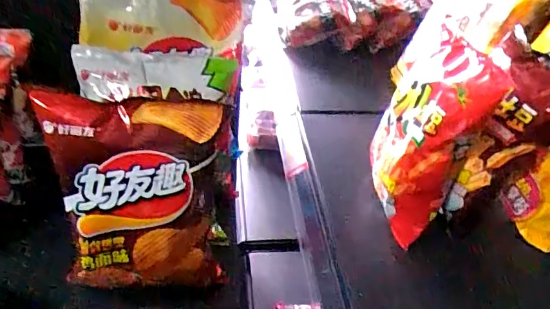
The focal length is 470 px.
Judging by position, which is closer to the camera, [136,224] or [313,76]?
[136,224]

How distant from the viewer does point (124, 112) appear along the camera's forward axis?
40.4cm

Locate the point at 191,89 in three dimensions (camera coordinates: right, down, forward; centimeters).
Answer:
(-8.8, -6.9, 49.7)

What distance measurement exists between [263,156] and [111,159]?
866mm

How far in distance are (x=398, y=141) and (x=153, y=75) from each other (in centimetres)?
29.5

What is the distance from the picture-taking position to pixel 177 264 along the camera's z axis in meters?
0.468

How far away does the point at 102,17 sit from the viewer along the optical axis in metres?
0.556

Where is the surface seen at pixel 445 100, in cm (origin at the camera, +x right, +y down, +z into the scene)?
(18.3, -5.8, 50.4)

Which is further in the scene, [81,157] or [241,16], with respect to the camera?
[241,16]

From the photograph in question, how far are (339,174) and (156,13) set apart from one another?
1.743ft

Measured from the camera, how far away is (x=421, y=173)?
1.740 feet

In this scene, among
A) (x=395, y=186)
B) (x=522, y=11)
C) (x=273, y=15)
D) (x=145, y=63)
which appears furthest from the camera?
(x=273, y=15)

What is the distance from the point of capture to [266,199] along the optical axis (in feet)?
4.282

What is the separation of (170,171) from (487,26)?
68.2cm

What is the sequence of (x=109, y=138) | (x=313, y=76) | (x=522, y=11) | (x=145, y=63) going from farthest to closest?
(x=313, y=76), (x=522, y=11), (x=145, y=63), (x=109, y=138)

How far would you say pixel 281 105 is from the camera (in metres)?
1.424

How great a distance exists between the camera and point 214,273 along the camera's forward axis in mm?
509

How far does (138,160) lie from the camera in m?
0.410

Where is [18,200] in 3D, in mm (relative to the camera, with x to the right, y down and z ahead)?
(-315, 57, 579)

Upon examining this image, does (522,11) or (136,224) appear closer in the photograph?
(136,224)

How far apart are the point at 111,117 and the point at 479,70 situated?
1.217 ft

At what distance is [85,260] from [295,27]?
0.726 metres

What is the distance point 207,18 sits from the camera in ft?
1.878
